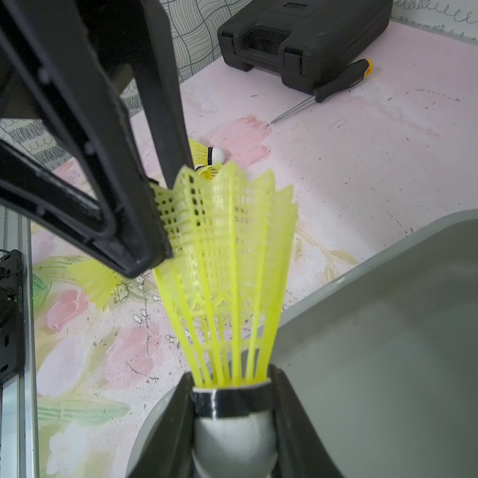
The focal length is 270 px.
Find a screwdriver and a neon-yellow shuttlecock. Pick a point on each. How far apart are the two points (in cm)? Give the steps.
Screwdriver: pixel (356, 70), depth ≈ 38.3 cm
Neon-yellow shuttlecock: pixel (205, 306), depth ≈ 7.9 cm
Difference in the image plane ≈ 30.4 cm
Depth difference = 38.3 − 7.9 = 30.4 cm
Straight-line distance = √(difference in the image plane² + depth difference²) = √(30.4² + 30.4²) = 43.0 cm
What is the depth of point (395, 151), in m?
0.322
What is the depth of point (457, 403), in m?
0.197
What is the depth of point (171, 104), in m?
0.096
